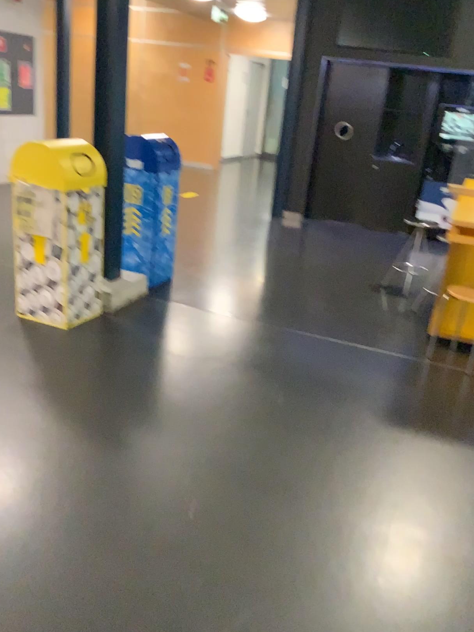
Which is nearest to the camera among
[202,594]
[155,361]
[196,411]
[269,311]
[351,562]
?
[202,594]

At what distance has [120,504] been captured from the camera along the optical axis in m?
2.25

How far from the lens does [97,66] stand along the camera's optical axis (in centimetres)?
388

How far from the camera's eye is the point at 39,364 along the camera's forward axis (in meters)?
3.29

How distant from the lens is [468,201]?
3543 millimetres

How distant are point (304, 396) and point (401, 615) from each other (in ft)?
4.75

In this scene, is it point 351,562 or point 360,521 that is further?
point 360,521

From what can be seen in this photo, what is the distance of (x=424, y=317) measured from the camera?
4661 millimetres

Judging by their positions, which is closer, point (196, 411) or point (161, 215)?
point (196, 411)

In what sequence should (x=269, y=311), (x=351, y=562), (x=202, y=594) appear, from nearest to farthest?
(x=202, y=594) < (x=351, y=562) < (x=269, y=311)

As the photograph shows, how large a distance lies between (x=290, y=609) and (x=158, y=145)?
135 inches

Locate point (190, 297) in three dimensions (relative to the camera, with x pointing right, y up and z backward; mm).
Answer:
(-336, 137, -4527)

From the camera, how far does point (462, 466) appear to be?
9.01 ft

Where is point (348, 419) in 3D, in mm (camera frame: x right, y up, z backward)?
(551, -513, -3053)

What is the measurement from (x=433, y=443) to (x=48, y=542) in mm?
1791

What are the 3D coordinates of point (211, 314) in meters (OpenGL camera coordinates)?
(-0.17, 0.01, -4.23)

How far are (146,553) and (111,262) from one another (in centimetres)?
248

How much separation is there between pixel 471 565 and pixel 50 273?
2.71 metres

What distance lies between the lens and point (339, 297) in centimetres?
487

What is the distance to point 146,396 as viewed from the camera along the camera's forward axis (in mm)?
3057

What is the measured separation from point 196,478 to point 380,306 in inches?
108

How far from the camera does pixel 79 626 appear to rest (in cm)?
173

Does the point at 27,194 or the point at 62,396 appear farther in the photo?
the point at 27,194
